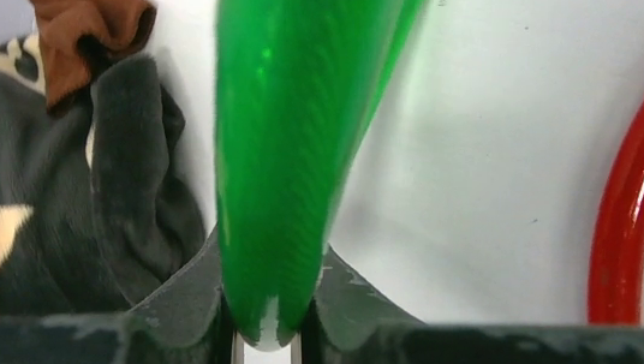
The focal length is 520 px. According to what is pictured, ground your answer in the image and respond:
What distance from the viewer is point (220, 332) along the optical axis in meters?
0.07

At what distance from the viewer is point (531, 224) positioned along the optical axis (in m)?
0.17

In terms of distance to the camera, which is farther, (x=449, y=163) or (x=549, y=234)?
(x=449, y=163)

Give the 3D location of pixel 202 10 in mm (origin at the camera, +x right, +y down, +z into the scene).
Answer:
(-69, -99, 289)

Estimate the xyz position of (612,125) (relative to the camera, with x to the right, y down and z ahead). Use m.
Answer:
(0.082, -0.016, 0.154)

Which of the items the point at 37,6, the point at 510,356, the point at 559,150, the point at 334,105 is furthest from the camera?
the point at 37,6

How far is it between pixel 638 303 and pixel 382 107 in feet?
0.35

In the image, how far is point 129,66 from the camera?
0.984 ft

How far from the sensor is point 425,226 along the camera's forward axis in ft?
0.66

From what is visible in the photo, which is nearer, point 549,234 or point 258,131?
point 258,131

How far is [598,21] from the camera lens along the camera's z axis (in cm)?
15.3

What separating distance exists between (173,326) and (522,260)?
0.450 feet

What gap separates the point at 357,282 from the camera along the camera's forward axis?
9.3 cm

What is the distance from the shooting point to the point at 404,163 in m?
0.21

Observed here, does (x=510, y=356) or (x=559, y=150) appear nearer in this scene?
(x=510, y=356)

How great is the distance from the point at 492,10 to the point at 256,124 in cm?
13.9

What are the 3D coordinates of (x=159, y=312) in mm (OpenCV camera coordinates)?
(-25, 20, 77)

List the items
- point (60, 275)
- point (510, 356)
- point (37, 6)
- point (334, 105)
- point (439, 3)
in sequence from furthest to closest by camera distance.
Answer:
point (37, 6) → point (60, 275) → point (439, 3) → point (334, 105) → point (510, 356)

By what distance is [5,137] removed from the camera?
1.032 feet

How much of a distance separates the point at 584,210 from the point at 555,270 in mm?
22

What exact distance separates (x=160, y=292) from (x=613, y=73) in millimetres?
137

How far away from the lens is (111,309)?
293 mm
